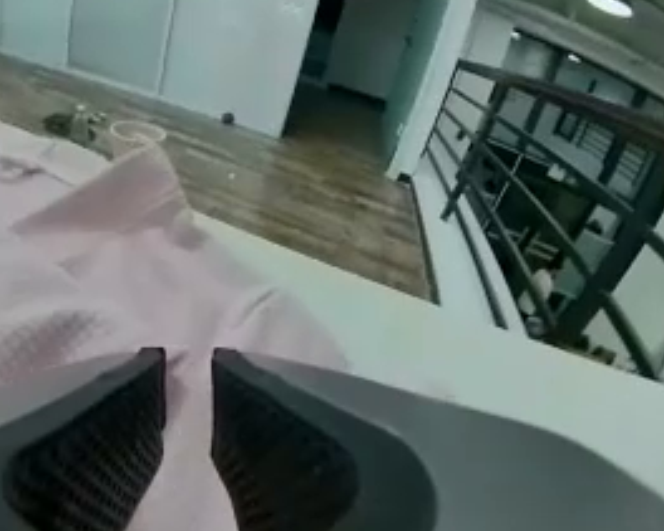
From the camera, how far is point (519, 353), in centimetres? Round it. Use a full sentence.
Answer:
In camera coordinates, point (519, 353) has a depth of 33cm.
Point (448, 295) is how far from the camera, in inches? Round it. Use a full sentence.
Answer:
Relative to the camera, point (448, 295) sits at a depth of 68in.
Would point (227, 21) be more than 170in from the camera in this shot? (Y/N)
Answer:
N
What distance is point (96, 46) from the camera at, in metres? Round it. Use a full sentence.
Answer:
Looking through the camera, point (96, 46) is about 2.59m away.
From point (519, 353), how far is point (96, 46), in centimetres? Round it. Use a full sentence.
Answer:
Point (519, 353) and point (96, 46) sit about 373cm from each other.
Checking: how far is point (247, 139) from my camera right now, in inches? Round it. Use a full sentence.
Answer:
The camera sees point (247, 139) at a depth of 103in.
